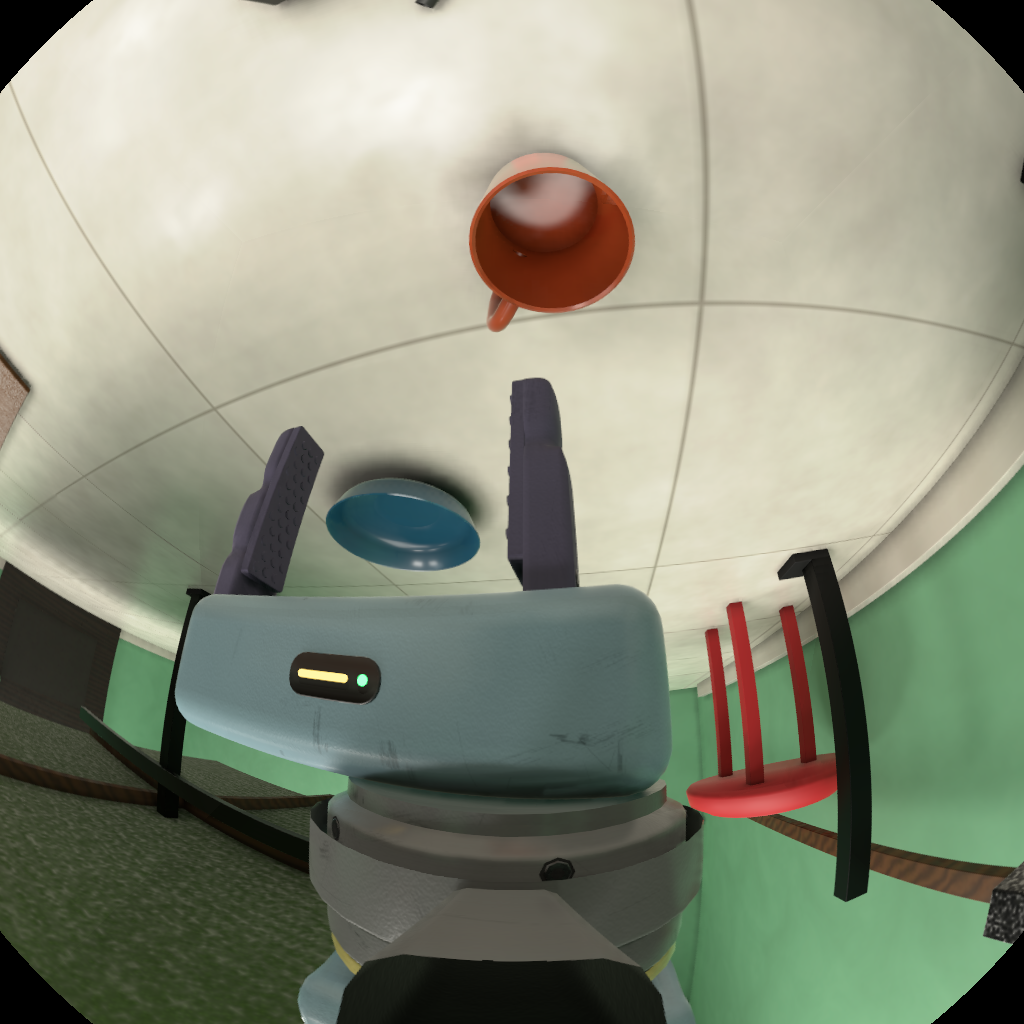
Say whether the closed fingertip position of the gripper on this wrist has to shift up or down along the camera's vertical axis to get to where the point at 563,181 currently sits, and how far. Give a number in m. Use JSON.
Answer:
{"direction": "up", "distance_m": 0.175}

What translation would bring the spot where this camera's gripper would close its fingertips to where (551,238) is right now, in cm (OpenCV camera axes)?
(2.6, -15.2, 11.1)

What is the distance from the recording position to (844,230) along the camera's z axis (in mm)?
176

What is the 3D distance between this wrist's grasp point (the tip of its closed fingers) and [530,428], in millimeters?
22

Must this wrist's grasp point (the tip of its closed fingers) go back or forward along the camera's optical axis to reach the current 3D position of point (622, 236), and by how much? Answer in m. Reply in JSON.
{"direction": "forward", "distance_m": 0.050}

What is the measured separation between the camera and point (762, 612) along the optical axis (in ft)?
3.133

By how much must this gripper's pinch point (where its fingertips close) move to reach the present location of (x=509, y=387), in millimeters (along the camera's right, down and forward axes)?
(-3, -80, 236)

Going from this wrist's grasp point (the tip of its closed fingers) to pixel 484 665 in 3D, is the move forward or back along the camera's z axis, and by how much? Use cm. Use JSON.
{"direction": "back", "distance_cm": 6.0}

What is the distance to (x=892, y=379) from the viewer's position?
28.2 cm

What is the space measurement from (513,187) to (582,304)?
10.3cm

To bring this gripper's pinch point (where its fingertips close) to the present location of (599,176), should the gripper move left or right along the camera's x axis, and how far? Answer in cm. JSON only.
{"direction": "right", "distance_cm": 5.5}

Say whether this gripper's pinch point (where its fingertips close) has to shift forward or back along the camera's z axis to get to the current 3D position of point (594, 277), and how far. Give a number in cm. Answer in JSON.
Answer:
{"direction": "forward", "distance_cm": 7.8}

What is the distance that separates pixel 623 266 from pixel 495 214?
10.8 cm

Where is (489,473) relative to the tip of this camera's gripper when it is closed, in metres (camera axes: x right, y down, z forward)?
(-0.027, -0.012, 0.345)

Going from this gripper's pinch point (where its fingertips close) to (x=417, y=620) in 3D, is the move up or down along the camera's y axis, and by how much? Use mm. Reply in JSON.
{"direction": "down", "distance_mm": 50}

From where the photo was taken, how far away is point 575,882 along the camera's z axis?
1.14 inches

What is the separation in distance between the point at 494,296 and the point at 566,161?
10.4 centimetres

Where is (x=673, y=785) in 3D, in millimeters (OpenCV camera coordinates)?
(1102, 1866, 2121)

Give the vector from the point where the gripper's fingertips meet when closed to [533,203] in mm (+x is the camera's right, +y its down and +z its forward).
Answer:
(13, -166, 89)

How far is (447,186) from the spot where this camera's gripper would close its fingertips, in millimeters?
202
